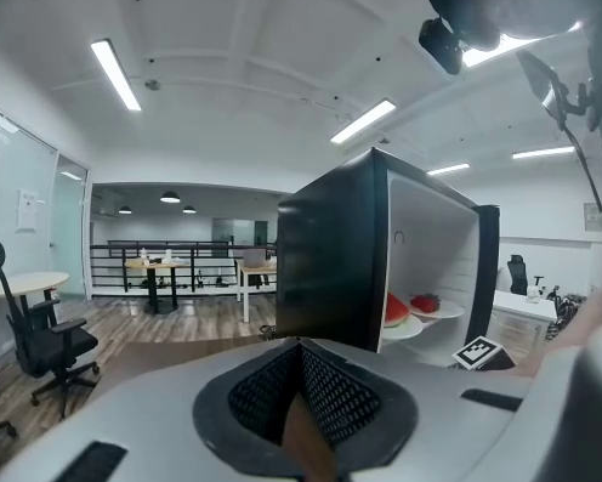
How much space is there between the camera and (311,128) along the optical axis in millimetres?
3623

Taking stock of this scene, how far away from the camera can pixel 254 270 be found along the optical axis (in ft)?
7.903

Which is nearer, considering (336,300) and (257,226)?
(336,300)

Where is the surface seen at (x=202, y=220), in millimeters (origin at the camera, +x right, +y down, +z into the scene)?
(-2315, -500, 3975)

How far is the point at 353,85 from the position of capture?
2.452 metres

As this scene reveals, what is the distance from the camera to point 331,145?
3930 millimetres

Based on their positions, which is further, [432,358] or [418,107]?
[418,107]

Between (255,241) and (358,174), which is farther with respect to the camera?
(255,241)

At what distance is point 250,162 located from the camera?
3342 mm

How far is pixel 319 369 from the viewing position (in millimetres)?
82

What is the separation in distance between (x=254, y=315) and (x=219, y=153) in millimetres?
2927

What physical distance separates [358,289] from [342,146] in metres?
4.563

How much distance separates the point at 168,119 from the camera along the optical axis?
8.385 ft

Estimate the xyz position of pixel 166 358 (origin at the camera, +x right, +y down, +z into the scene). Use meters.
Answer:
(-0.440, 0.385, 0.452)

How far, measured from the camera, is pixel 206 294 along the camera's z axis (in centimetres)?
324.2

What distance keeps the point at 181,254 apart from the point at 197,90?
2955 mm

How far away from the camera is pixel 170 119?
8.450 feet

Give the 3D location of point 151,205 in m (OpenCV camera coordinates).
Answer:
(-3.441, -0.848, 3.483)

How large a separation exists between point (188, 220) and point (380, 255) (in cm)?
456.5

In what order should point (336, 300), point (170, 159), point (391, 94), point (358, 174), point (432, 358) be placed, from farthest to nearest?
point (170, 159) > point (391, 94) > point (432, 358) > point (336, 300) > point (358, 174)

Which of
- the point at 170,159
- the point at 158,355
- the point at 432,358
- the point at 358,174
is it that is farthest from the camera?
the point at 170,159

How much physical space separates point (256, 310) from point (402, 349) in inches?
103.94

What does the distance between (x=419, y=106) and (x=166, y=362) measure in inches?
167.77
